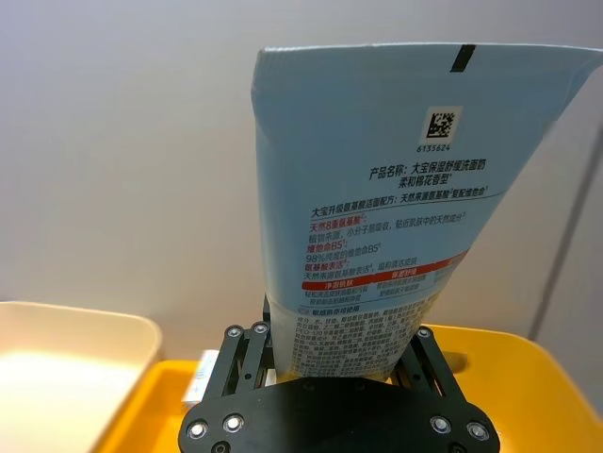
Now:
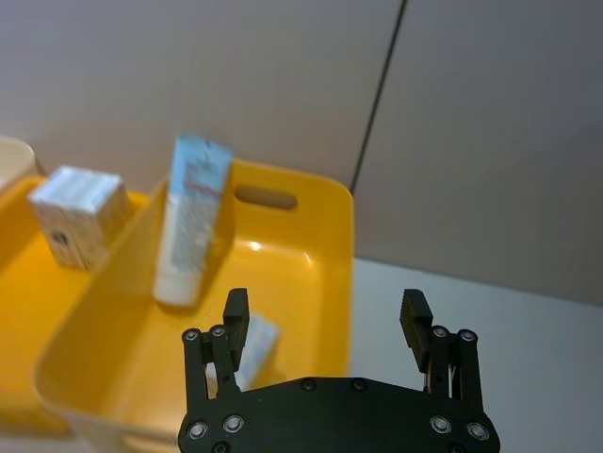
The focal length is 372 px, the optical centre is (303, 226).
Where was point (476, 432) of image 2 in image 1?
on the gripper
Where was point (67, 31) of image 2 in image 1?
[223, 206]
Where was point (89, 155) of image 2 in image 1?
[218, 327]
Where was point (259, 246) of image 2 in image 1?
hidden
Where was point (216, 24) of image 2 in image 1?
hidden
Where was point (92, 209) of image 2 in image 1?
hidden
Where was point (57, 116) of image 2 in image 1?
[191, 290]
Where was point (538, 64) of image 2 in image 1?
out of view
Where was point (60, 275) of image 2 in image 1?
out of view
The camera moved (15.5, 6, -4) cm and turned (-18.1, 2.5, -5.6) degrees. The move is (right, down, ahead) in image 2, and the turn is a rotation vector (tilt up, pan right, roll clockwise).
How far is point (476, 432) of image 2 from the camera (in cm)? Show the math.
Same point in image 1: it moves with the camera, so can't triangulate
Estimated depth ≈ 10.9 cm
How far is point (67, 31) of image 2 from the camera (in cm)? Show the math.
Same point in image 1: (223, 206)
Lens distortion: small
Corrected for the turn = (223, 206) rotated by (18.1, -2.5, 5.6) degrees = (208, 72)
Shift in x = 208 - 67 = 141 px
Pixels from centre = 208 - 303 = -95 px
Depth = (focal length * move right - pixels from centre * move ahead) / shift = (372 * 15.5 - (-95) * (-4)) / 141 = (5766 - 380) / 141 = 5386 / 141 = 38.2 cm
